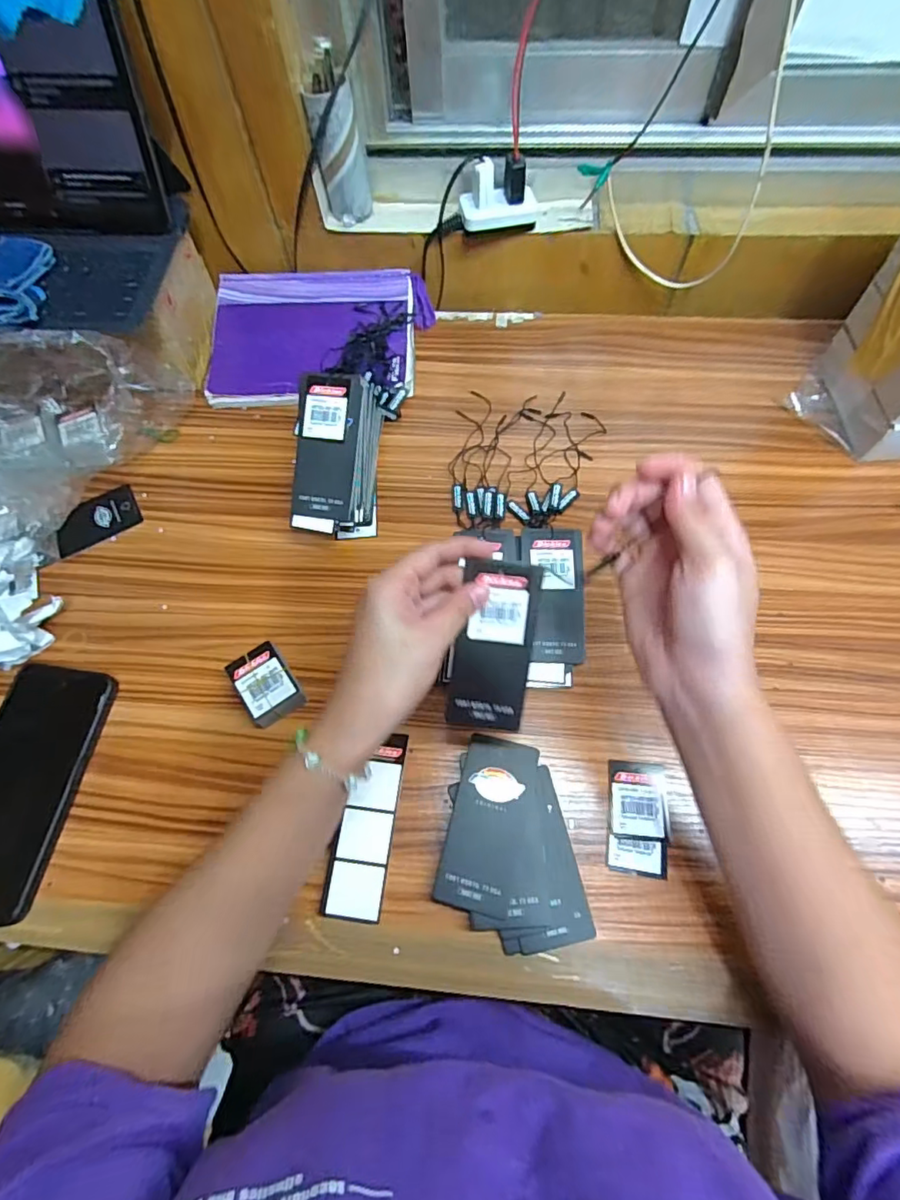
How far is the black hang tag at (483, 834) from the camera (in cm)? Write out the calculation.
Endpoints: (480, 737), (491, 930)
Real span: about 13.0 cm
Span in pixels = sqrt((491 - 480)^2 + (930 - 737)^2) = 193 px
Focal length: about 540 px
Depth = focal length * real span / span in pixels = 540 * 13.0 / 193 = 36.4 cm
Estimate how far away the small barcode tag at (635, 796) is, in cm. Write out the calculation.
Endpoints: (639, 763), (639, 839)
Real span: about 5.3 cm
Span in pixels = 839 - 763 = 76 px
Depth = focal length * real span / span in pixels = 540 * 5.3 / 76 = 37.7 cm
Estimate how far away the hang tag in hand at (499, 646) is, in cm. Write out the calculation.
Endpoints: (504, 562), (482, 731)
Real span: about 10.7 cm
Span in pixels = sqrt((504 - 482)^2 + (731 - 562)^2) = 170 px
Depth = focal length * real span / span in pixels = 540 * 10.7 / 170 = 34.0 cm
